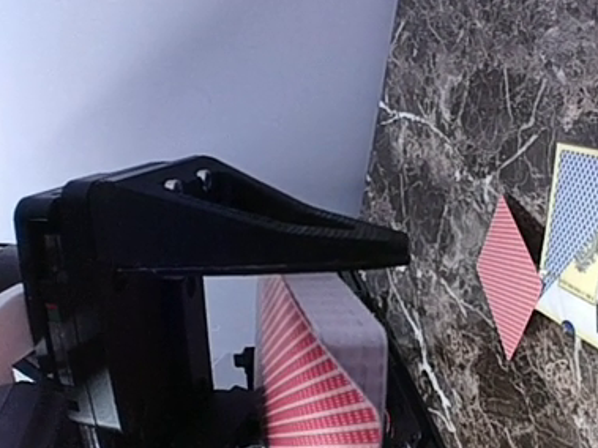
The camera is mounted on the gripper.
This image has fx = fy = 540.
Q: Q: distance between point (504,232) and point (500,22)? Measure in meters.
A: I get 0.141 meters.
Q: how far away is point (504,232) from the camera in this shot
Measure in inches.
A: 12.7 inches.
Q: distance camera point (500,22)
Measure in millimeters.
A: Roughly 328 millimeters from the viewpoint.
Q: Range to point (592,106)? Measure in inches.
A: Close to 9.8 inches.
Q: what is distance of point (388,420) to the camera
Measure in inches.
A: Its depth is about 19.0 inches.
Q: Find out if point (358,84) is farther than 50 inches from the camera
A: no
